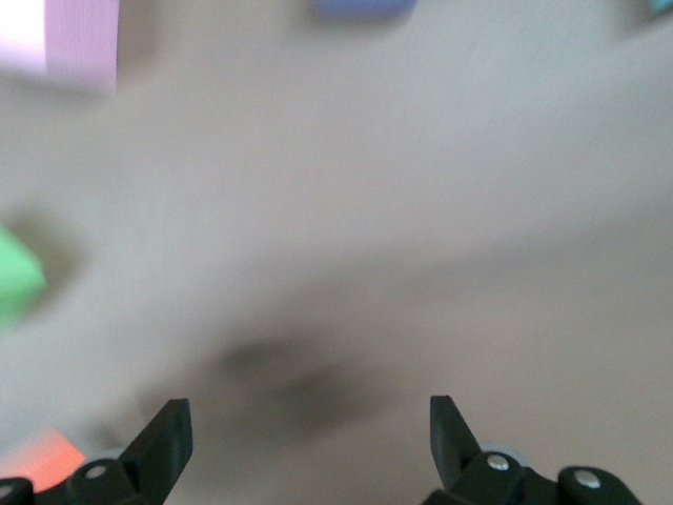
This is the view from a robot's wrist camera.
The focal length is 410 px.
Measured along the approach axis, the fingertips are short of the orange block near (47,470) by 167 mm.
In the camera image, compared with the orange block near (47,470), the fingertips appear higher.
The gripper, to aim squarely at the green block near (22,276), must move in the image up.
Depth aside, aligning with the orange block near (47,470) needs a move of 236 mm to the left and 145 mm down.
